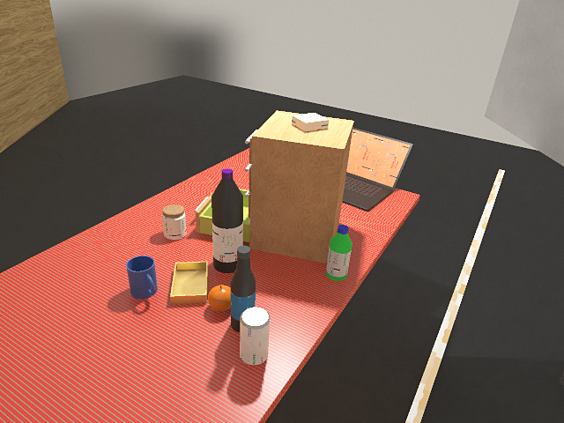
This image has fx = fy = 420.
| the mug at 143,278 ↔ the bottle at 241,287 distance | 29.6 centimeters. |
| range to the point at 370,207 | 162.2 centimeters. |
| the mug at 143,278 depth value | 109.7 centimeters. |
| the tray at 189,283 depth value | 119.0 centimeters. |
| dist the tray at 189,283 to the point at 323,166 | 49.8 centimeters. |
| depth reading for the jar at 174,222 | 133.7 centimeters. |
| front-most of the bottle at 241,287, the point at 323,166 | The bottle at 241,287. |
